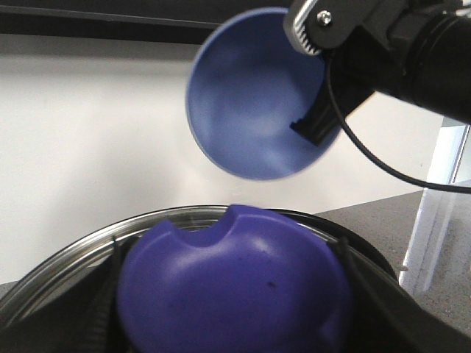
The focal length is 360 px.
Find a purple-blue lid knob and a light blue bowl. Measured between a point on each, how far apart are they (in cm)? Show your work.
Purple-blue lid knob: pixel (251, 283), depth: about 9.0 cm
Light blue bowl: pixel (252, 86), depth: about 33.4 cm
Gap in the image plane: about 10.0 cm
Depth gap = 33.4 - 9.0 = 24.4 cm
Straight-line distance = sqrt(gap in the image plane^2 + depth gap^2) = sqrt(10.0^2 + 24.4^2) = 26.4 cm
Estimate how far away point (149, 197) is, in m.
0.515
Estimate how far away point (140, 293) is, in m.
0.083
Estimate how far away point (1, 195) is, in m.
0.424
